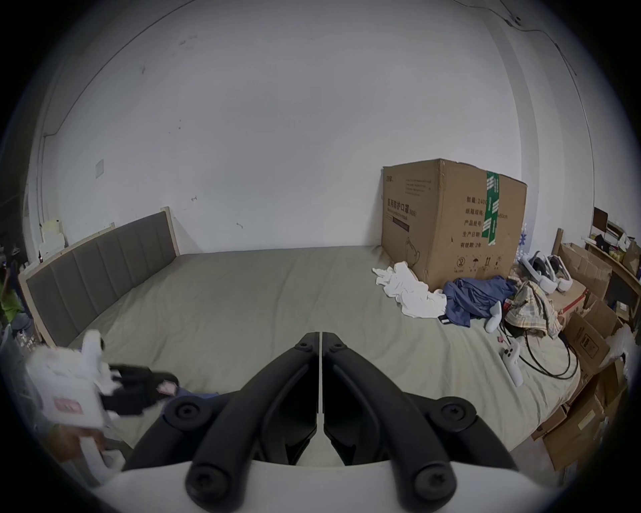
> Work out how far the surface at 296,214 is from the surface at 173,280. Roughly is fine.
33 inches or so.
> So how far away from us is the surface at 296,214 in this picture? Roughly is fine.
Around 45 inches.
> Which sits further from the lens, the surface at 306,194 or the surface at 410,280?
The surface at 306,194 is the farther one.
> Estimate how far the surface at 485,211 lies from the surface at 306,194 in the physical scene. Roughly is fine.
Approximately 37 inches.
> How far off is the surface at 485,211 from whoever took this picture? Roughly is fine.
About 20 inches from the camera.
> the surface at 234,151 vs the surface at 221,354, which is further away
The surface at 234,151 is farther.
> Estimate, in the real 3D scene, the distance from the surface at 221,354 to the surface at 234,151. Roughly is fine.
Close to 44 inches.
